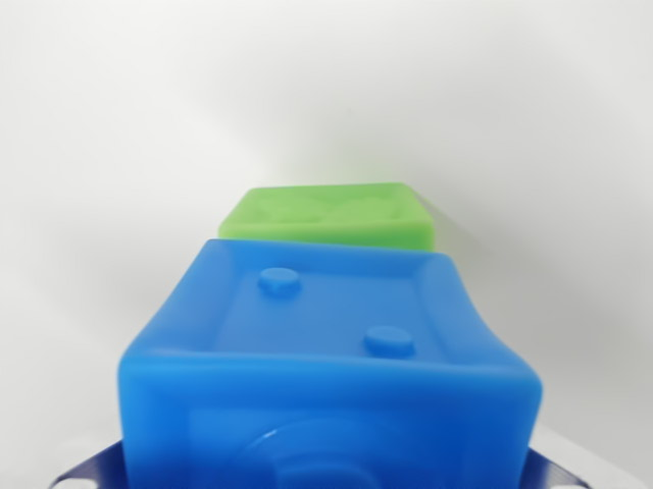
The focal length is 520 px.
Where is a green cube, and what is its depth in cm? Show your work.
Location: (372, 214)
Endpoints: (236, 206), (431, 218)
Apparent span = √((431 − 236)² + (218 − 206)²) = 195 px
Physical span ≈ 5.6 cm
Distance from the camera = focal length × physical span / apparent span = 520 × 5.6 / 195 = 14.9 cm
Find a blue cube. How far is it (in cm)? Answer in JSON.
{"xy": [296, 366], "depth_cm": 6.8}
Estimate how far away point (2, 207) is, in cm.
17.9
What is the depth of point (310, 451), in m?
0.071
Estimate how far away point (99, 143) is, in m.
0.173
